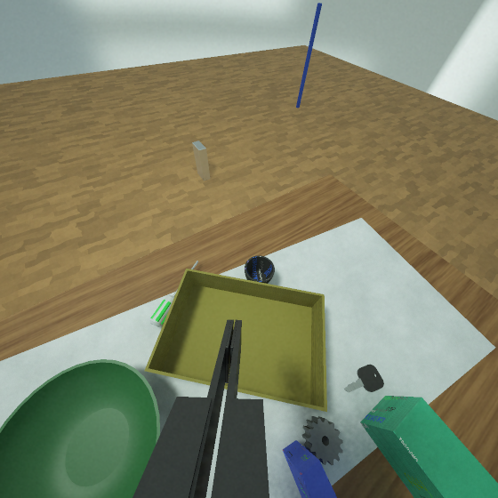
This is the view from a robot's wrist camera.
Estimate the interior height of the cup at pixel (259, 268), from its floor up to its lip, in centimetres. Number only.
3
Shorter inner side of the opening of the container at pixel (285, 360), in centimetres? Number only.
12
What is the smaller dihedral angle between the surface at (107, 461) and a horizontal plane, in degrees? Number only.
0
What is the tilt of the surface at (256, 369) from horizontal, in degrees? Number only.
0
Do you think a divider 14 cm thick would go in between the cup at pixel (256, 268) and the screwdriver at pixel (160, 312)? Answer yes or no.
No
